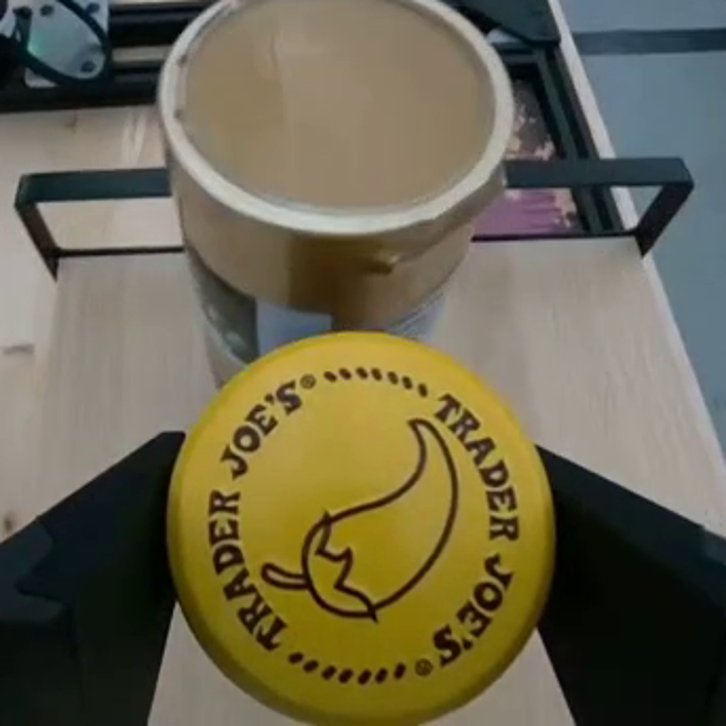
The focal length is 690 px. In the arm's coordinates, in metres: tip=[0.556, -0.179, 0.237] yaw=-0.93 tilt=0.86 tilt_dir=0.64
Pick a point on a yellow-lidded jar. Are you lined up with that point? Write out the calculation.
Yellow-lidded jar: pixel (359, 526)
Spot straight below the gripper: (351, 468)
Error right in the picture ~ -0.002 m
Error up in the picture ~ -0.016 m
Picture right, in the arm's axes = (cos(yaw), sin(yaw)) = (cos(-0.93), sin(-0.93)) = (0.598, -0.802)
Picture up, in the arm's axes = (-sin(yaw), cos(yaw)) = (0.802, 0.598)
Move = error right * picture right + error up * picture up = -0.002 * (0.598, -0.802) + (-0.016) * (0.802, 0.598) = (-0.014, -0.008) m
New position = tip + move = (0.556, -0.179) + (-0.014, -0.008) = (0.542, -0.187) m
Distance to move = sqrt((-0.014)**2 + (-0.008)**2) = 0.016 m
Lined up (within 0.02 m)? 0.016 < 0.02, so yes
